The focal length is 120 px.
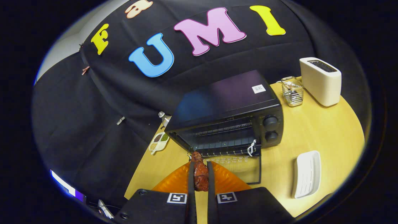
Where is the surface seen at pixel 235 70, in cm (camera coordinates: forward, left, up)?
(64.9, -22.3, 28.9)

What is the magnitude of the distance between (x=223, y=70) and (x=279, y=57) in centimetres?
39.6

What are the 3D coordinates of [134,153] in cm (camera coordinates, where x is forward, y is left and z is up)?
(94.0, 62.4, -45.7)

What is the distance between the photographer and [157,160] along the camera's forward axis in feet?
1.801

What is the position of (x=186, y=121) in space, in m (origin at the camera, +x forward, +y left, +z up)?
(0.323, 0.037, -0.031)

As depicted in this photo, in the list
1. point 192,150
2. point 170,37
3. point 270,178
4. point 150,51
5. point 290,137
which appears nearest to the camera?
point 270,178

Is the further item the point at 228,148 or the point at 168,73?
the point at 168,73

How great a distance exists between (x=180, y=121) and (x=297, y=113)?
1.389 feet

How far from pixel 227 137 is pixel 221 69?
1.576ft

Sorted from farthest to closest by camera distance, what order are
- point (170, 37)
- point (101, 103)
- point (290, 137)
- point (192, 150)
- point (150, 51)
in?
point (101, 103) > point (150, 51) > point (170, 37) > point (192, 150) > point (290, 137)

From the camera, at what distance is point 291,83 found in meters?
0.385

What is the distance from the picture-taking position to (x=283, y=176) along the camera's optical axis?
20.1 centimetres

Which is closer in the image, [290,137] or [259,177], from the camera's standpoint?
[259,177]

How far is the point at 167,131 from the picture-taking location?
0.343m

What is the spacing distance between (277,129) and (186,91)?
2.209ft

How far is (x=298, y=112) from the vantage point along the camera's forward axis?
32.0 centimetres

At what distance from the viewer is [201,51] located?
1.980 feet

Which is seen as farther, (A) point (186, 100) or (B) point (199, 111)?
(A) point (186, 100)

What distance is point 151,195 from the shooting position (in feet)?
0.173

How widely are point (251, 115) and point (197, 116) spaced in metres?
0.141

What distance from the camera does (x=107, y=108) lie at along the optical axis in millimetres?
909

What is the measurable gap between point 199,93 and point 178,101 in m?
0.472

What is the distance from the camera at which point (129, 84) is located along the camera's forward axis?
810mm
